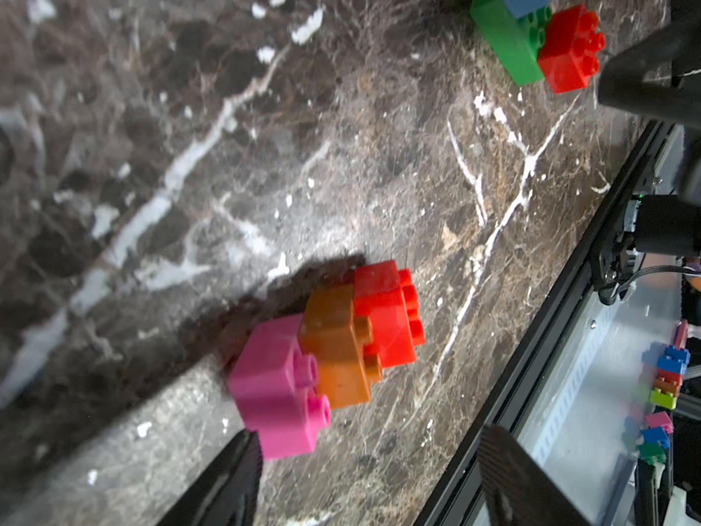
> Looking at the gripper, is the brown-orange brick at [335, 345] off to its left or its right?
left
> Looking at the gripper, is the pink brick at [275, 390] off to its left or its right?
left
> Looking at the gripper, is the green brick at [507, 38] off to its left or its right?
right
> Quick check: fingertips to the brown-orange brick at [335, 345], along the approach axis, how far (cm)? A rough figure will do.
3 cm
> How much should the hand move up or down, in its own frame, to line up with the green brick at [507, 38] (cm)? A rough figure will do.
up 10 cm
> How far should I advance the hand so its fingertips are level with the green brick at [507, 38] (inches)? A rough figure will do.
7 in
